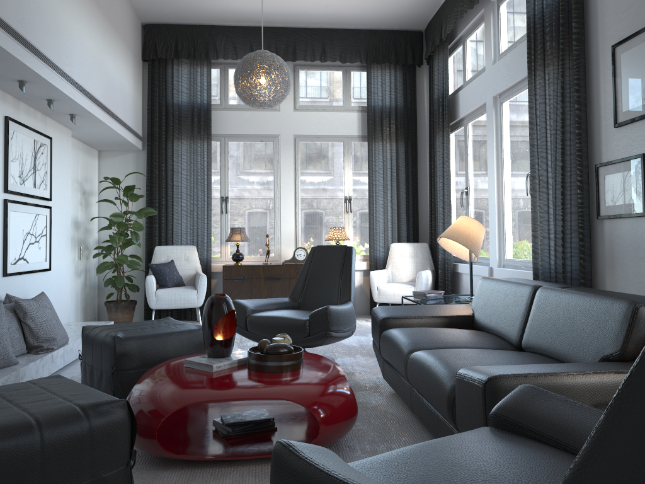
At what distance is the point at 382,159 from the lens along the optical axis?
6442 millimetres

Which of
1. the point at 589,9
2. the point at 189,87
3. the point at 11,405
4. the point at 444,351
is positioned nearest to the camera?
the point at 11,405

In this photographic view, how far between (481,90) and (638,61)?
7.23 feet

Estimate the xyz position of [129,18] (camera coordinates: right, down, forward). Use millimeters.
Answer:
(-1967, -2047, 5686)

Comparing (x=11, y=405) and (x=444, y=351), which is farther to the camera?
(x=444, y=351)

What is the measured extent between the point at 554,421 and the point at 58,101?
392 cm

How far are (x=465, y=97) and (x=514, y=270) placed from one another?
1.97 m

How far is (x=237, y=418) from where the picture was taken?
248 centimetres

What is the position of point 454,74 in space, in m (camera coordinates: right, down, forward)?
(1.42, -1.56, 6.00)

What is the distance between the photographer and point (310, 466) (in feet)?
3.34

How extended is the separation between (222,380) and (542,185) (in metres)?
2.56

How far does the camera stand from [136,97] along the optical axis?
596 centimetres

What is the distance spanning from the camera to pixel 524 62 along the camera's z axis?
4.24 m

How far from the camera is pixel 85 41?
4304mm

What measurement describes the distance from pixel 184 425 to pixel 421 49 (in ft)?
17.2

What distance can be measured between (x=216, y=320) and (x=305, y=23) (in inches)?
184

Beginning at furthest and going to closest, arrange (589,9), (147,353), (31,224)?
1. (31,224)
2. (589,9)
3. (147,353)

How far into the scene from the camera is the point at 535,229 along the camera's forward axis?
12.7ft

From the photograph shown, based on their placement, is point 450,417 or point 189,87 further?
point 189,87

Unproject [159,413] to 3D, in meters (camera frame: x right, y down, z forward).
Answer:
(-0.59, 0.71, 2.03)

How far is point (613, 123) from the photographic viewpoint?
313cm

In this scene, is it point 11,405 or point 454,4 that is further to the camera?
point 454,4

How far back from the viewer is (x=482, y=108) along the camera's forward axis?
204 inches
